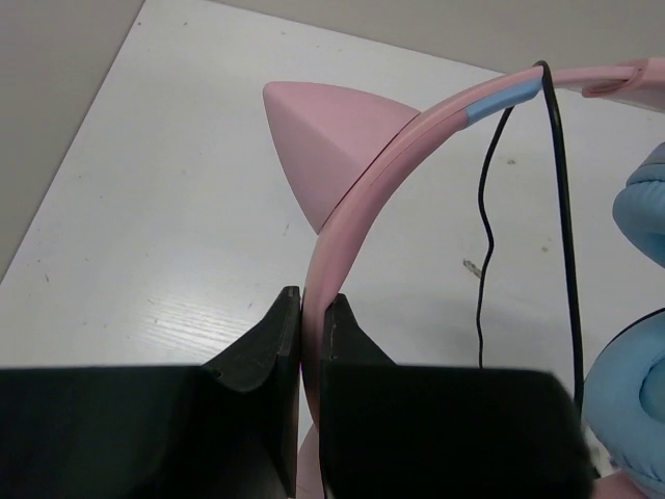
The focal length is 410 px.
[request] Is the cups at (639, 198) or is the headband at (416, 125) the farther one from the camera?
[reply] the cups
[request] Please tell me the depth of pixel (136, 358) as seen from the camera. Measure in inches.
[reply] 18.1 inches
[request] delta depth pixel (122, 337) vs the pink cat ear at (323, 135)? Measure in inches.
[reply] 13.4 inches
[request] If I drew a straight line from the pink cat ear at (323, 135) to pixel (59, 283), how long would it be? Measure in inches.
[reply] 19.0 inches
[request] For the log: distance between the headband at (416, 125) and the cups at (639, 198)? Measure in inches.
[reply] 3.4 inches
[request] Checking: how far is pixel (208, 142) from my camera right now? Measure in inches.
[reply] 21.4 inches
